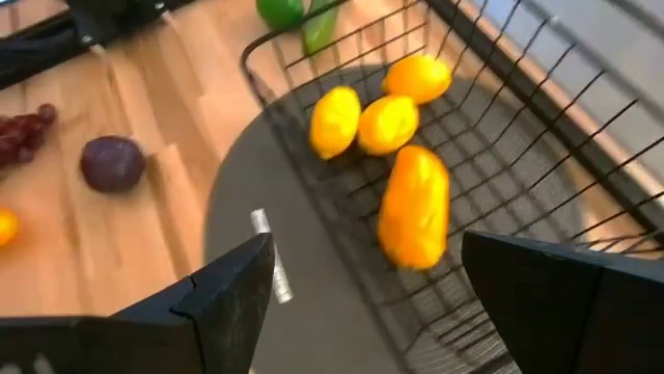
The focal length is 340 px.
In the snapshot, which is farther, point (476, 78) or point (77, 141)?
point (77, 141)

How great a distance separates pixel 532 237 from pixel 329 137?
213mm

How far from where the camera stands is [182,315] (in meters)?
0.057

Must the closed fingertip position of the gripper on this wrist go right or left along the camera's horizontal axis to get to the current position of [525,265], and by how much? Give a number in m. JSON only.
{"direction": "right", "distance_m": 0.033}

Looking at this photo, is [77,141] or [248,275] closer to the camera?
[248,275]

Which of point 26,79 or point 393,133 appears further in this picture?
point 26,79

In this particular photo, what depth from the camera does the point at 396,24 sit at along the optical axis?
0.448m

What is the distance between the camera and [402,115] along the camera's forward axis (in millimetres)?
327

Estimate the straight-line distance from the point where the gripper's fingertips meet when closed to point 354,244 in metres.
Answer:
0.226

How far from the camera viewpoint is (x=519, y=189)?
33.3 centimetres

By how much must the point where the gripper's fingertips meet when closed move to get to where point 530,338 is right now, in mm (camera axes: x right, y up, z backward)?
(33, -16, 33)

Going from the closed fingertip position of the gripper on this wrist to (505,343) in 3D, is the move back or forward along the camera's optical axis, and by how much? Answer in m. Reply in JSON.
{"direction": "back", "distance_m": 0.023}

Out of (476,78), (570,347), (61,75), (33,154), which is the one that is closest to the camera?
(570,347)

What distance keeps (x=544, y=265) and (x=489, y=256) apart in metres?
0.019

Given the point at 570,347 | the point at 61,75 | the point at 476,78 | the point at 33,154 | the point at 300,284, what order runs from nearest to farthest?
the point at 570,347, the point at 300,284, the point at 476,78, the point at 33,154, the point at 61,75

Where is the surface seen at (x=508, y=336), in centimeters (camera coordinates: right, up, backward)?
(4.3, -3.7, -8.4)

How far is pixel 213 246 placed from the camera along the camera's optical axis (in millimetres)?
348

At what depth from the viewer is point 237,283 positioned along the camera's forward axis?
0.246 ft

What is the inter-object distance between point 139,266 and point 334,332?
0.215m

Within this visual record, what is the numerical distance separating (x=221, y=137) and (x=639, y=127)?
0.453 metres

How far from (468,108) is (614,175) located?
15.2cm

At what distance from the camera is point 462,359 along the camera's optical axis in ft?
0.926

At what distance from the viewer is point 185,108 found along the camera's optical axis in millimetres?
428

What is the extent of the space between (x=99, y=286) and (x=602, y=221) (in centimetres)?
49.9

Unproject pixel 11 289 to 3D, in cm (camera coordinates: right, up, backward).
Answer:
(-34.6, -10.7, -35.3)

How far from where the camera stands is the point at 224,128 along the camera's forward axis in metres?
0.408

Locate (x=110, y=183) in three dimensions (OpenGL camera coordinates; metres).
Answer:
(-0.241, 0.004, -0.352)
